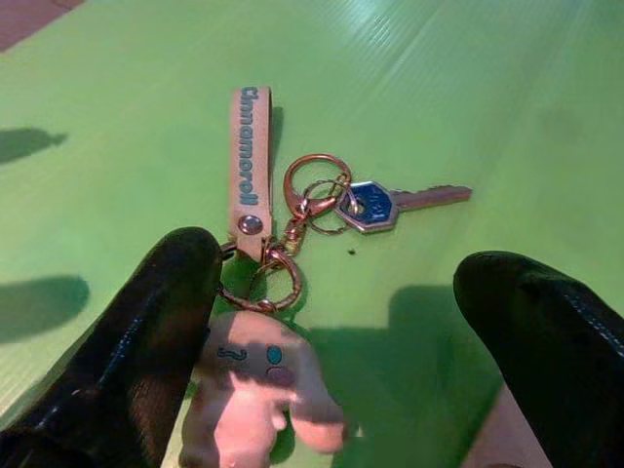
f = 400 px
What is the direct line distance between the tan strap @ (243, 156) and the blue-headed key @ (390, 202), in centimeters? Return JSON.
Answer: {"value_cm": 5}
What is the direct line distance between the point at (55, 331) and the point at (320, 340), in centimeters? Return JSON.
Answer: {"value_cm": 7}
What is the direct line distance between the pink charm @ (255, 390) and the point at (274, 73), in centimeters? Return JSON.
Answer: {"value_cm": 13}
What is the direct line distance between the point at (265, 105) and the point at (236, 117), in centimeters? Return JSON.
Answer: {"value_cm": 1}
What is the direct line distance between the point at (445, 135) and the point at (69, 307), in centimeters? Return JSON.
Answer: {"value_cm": 14}
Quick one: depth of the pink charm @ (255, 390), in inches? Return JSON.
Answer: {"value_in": 3}
